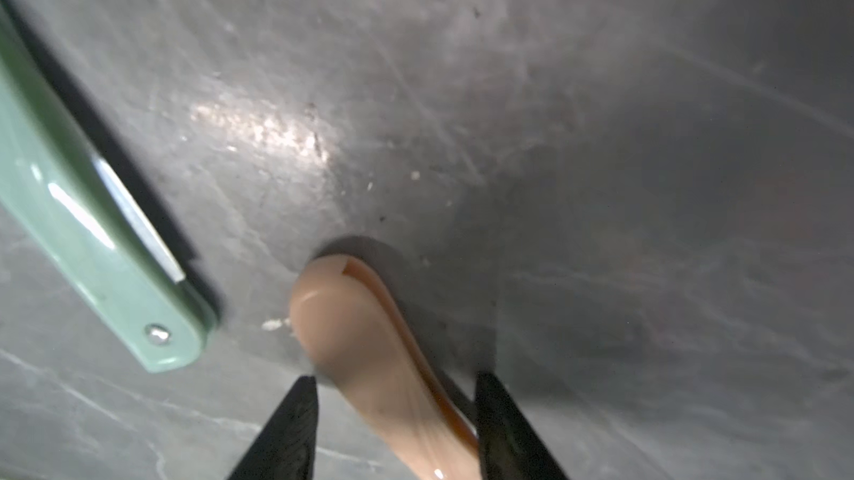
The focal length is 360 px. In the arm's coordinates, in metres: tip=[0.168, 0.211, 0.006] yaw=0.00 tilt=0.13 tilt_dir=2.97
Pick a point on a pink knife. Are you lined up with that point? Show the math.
Pink knife: pixel (354, 340)
Spot straight below the gripper: (385, 396)
Offset right in the picture ≈ -0.007 m
Offset up in the picture ≈ 0.024 m
Picture right, in the arm's axes = (cos(yaw), sin(yaw)) = (cos(0.00), sin(0.00)) = (1.000, 0.000)
Picture up, in the arm's axes = (-sin(yaw), cos(yaw)) = (0.000, 1.000)
Move = offset right × picture right + offset up × picture up = -0.007 × (1.000, 0.000) + 0.024 × (0.000, 1.000) = (-0.007, 0.024) m
New position = tip + move = (0.168, 0.211) + (-0.007, 0.024) = (0.161, 0.235) m
Distance to move = √((-0.007)² + 0.024²) = 0.025 m
Lined up (within 0.02 m)? 0.025 ≥ 0.02, so no
